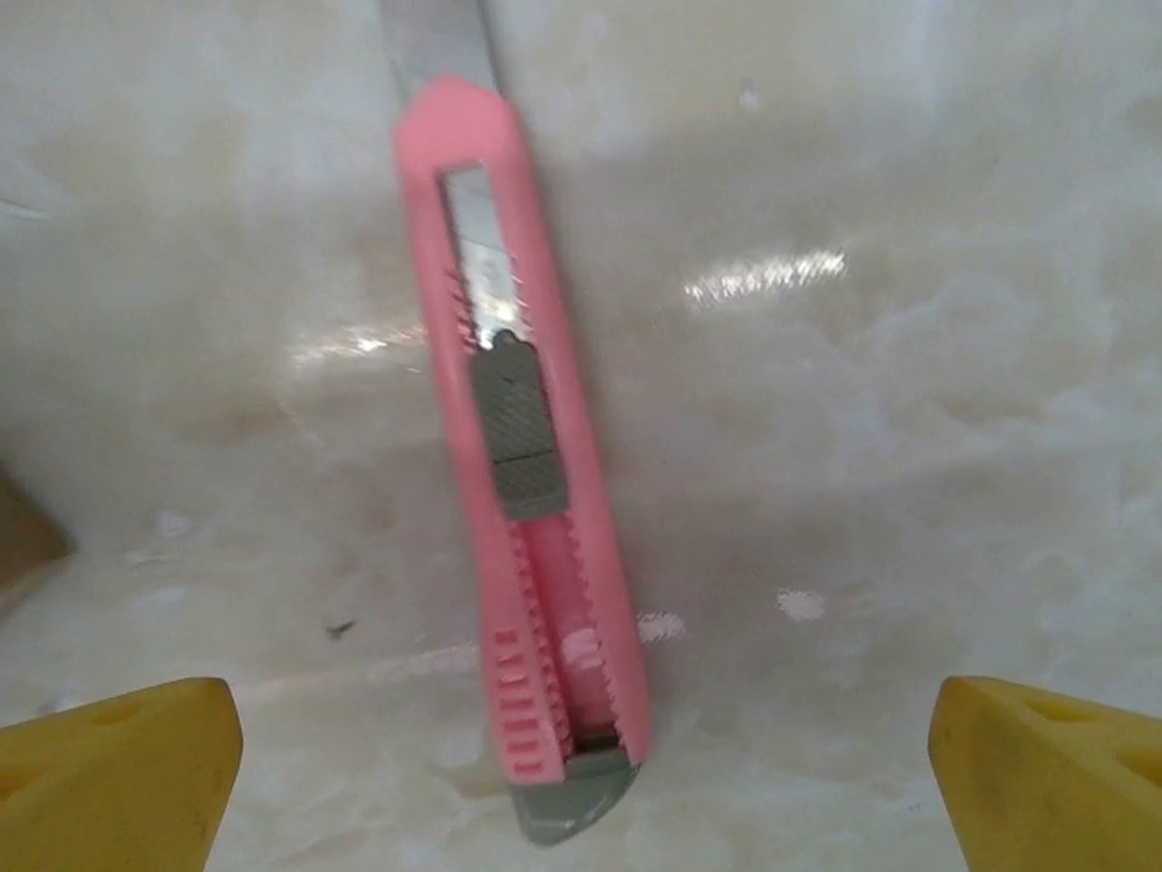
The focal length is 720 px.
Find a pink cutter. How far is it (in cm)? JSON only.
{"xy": [563, 663], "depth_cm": 15.5}
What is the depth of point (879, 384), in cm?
15.0
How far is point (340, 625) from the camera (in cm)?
16.2
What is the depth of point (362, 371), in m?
0.15
